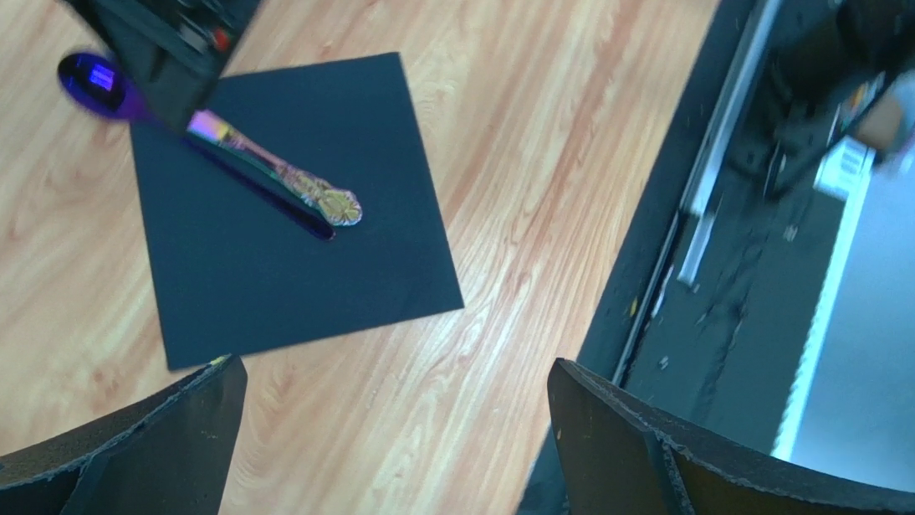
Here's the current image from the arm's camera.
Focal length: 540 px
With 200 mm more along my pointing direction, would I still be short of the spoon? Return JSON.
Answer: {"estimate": true}
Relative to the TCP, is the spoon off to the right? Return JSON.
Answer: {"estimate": false}
